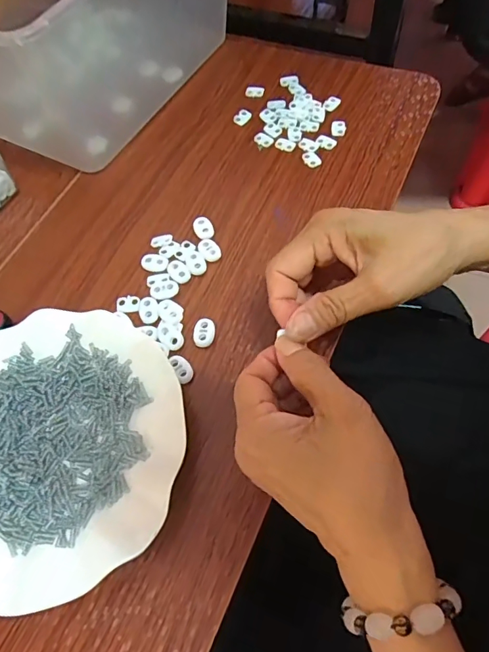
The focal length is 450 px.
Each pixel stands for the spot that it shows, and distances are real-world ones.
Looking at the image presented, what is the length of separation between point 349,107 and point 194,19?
0.212m

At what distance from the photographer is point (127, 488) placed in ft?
0.916

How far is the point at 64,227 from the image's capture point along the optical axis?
1.342 ft

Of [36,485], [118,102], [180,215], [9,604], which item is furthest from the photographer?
[118,102]

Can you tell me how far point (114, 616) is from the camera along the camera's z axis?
0.258 metres

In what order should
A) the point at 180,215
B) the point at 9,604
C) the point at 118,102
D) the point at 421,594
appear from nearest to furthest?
the point at 421,594, the point at 9,604, the point at 180,215, the point at 118,102

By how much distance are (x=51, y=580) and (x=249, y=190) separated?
326 millimetres

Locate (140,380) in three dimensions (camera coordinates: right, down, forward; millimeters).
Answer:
(-71, 37, 308)

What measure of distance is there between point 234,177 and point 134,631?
1.152ft

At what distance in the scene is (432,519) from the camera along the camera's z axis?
0.373 m

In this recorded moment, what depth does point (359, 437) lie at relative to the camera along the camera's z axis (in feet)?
0.715

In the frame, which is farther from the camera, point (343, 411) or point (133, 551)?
point (133, 551)

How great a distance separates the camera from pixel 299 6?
5.252 ft

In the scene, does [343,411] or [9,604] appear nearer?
[343,411]

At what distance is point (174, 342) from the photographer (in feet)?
1.095

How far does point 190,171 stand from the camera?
1.368ft

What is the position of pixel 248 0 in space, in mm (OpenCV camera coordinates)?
(11, -1012, 1398)

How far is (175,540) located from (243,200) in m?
0.276

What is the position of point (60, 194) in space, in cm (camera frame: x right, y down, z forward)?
(-17.3, -12.3, 42.3)

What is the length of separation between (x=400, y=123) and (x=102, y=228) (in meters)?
0.296

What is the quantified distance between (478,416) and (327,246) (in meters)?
0.240

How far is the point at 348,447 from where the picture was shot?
0.216 meters

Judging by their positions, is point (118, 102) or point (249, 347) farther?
point (118, 102)
